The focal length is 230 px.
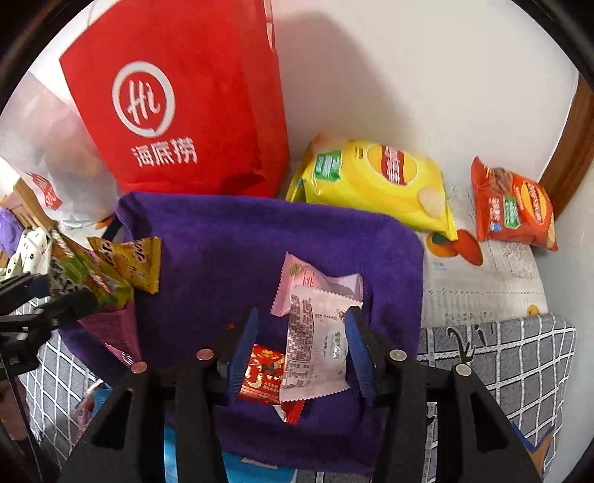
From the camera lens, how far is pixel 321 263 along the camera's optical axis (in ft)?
0.703

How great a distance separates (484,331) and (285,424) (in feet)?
0.651

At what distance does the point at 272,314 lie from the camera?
0.186m

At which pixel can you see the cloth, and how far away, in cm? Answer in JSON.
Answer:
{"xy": [238, 245], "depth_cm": 23.1}

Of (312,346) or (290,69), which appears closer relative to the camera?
(312,346)

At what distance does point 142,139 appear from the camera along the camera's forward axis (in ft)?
0.595

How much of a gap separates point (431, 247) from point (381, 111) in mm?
180

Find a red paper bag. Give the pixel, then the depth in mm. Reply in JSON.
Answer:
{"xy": [178, 100], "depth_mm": 146}

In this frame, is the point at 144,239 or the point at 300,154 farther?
the point at 300,154

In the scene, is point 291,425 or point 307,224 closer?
point 291,425

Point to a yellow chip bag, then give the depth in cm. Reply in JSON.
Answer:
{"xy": [371, 182], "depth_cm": 22.4}

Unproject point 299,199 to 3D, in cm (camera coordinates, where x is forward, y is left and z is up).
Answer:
(23.3, 0.2, 5.6)

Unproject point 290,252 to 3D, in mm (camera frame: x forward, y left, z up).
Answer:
(222, 11, 1)

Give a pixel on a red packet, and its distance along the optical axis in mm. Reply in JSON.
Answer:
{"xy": [262, 373], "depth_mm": 139}

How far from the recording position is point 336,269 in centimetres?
21.0

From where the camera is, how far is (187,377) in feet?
0.207

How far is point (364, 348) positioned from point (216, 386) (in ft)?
0.188

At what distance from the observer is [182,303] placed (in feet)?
0.649

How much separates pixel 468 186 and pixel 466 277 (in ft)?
0.600

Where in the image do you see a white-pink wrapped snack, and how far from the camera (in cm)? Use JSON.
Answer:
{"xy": [317, 342], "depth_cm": 14.5}

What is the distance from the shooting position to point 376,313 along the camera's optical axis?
17.1cm

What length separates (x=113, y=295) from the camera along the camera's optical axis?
0.476 ft

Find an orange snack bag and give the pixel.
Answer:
(512, 208)
